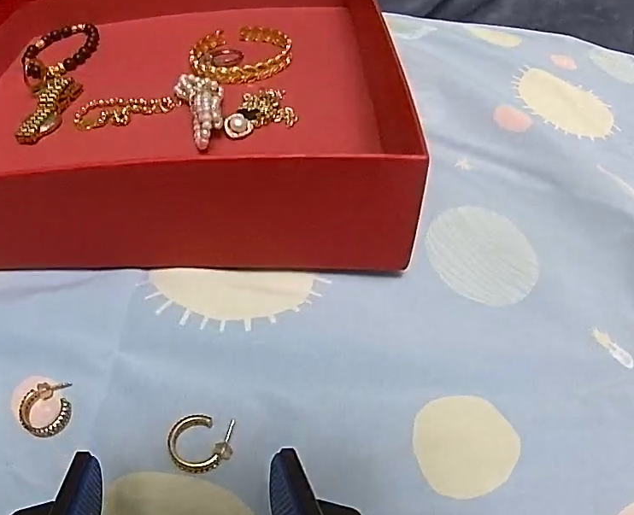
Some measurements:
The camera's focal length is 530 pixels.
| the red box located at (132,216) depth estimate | 16.2 centimeters |
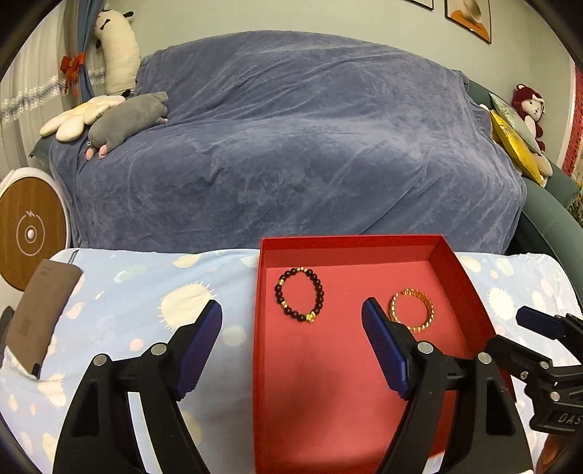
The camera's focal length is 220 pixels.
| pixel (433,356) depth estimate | 6.4 centimeters |
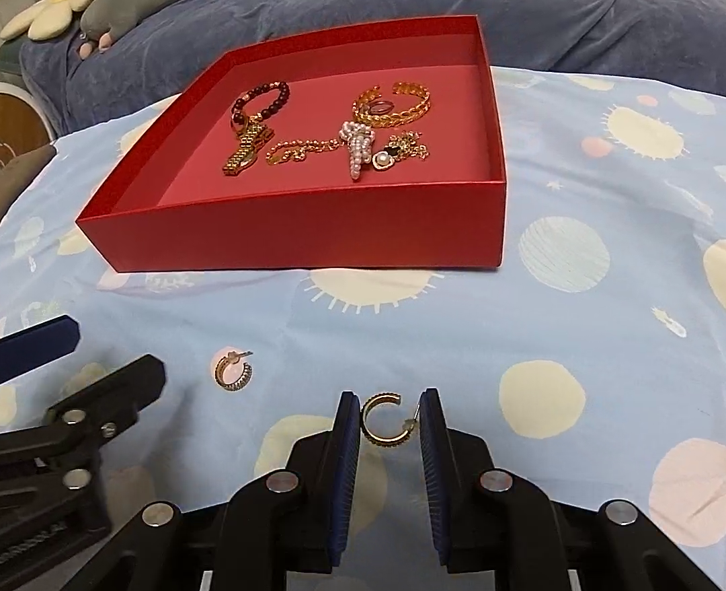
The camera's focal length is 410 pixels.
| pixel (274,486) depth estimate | 7.8 centimeters |
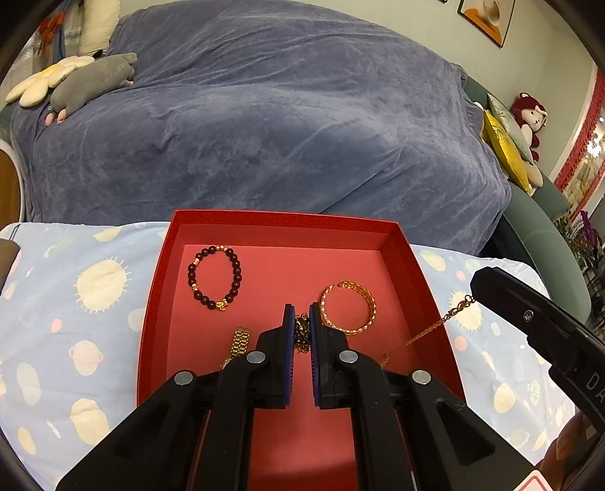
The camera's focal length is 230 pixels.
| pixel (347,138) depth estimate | 59.3 centimeters |
